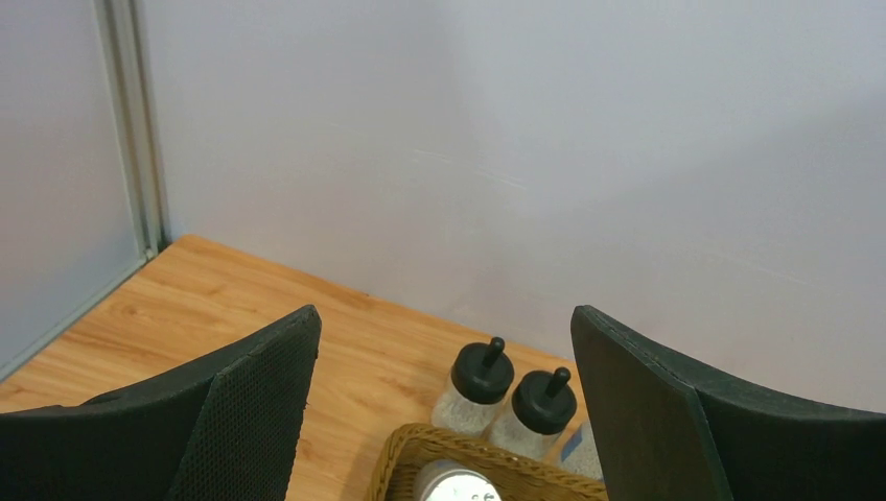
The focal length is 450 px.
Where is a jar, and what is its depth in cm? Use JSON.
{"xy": [527, 428], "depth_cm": 44.6}
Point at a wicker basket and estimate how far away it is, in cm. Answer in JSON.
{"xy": [527, 480], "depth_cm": 44.5}
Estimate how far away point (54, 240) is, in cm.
48.5
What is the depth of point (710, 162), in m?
0.47
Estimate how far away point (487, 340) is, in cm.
64.2
